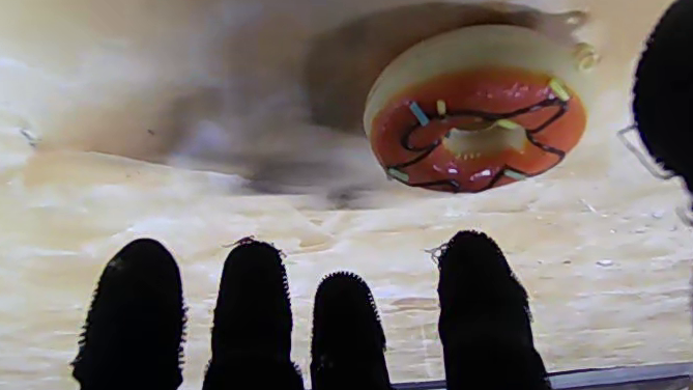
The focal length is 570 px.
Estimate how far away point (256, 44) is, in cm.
11.7
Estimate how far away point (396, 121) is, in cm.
11.8
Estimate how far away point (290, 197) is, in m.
0.18
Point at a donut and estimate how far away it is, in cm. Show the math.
Pixel: (477, 102)
Edges: (370, 91), (586, 125)
Size in pixels = sqrt((586 - 370)**2 + (125 - 91)**2) = 219 px
Actual size ~ 4.7 cm
Distance from the camera = focal length * actual size / size in pixels = 570 * 4.7 / 219 = 12.2 cm
